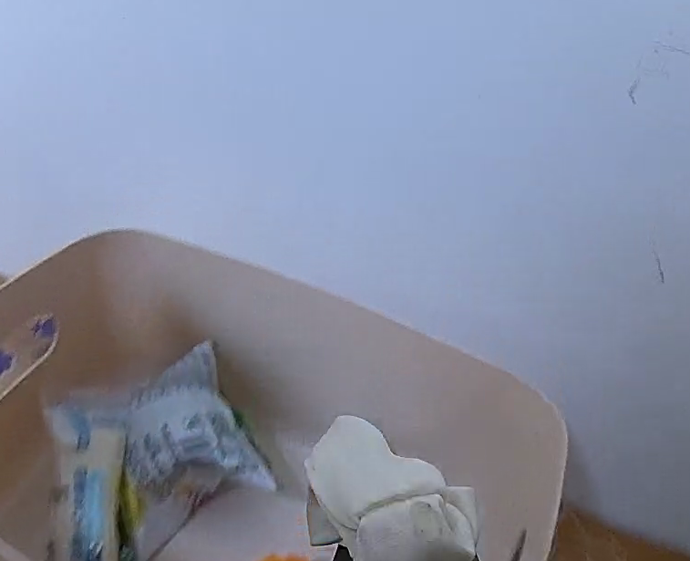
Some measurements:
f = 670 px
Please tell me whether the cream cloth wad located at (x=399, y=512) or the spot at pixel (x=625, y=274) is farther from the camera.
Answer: The spot at pixel (x=625, y=274)
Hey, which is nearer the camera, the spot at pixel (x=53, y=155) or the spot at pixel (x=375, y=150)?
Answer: The spot at pixel (x=375, y=150)
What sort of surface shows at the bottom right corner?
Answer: It is a brown surface that looks like wood.
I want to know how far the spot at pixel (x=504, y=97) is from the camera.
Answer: Roughly 0.317 meters
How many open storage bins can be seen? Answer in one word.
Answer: One
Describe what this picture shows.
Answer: A beige plastic bin holds some printed plastic packets, with a pale, crumpled-looking lump in front at the bottom of the view.
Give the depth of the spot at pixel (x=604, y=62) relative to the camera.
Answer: Roughly 0.278 meters
